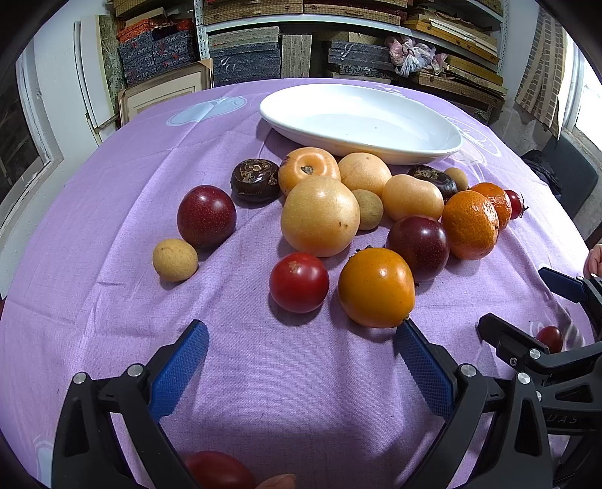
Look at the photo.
Operator: What is the distance between point column 298, row 236 and point column 485, row 173, measured point to point? Measure in centimeters. Round it. Say it as you would aloud.
Robot: twenty-eight centimetres
Operator: How far back from point column 128, row 363 is point column 477, row 272 along the optical axis? Measure in centimeters. Round it. Say it as you would aloud.
Robot: four centimetres
Operator: I need to know which is nearer the camera, point column 295, row 375 or point column 485, row 173.
Robot: point column 295, row 375
Operator: Work out how far point column 298, row 236 is from the camera's viewpoint. Measure in centimeters. Round it. Say it as you would aloud.
Robot: twelve centimetres
Operator: How far is point column 199, row 436 from where the picture was taken? Measure in centimeters. Round it. Say it as you would aloud.
Robot: eight centimetres
Operator: What's the distance to point column 233, row 91 from the camera position? Measure in centimeters. Round it. Say it as you would aloud.
Robot: forty-four centimetres
